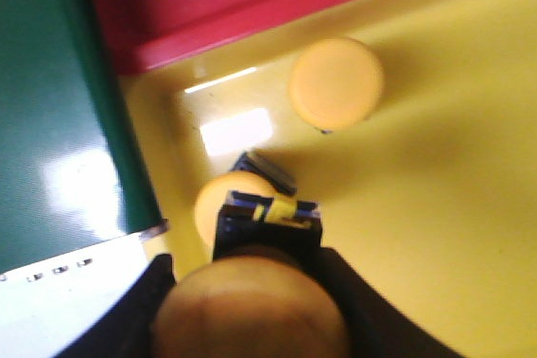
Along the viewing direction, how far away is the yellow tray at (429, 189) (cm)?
Roughly 25.7cm from the viewpoint.

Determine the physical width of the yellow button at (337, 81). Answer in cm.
About 3.7cm.

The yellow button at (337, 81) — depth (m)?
Its depth is about 0.188m.

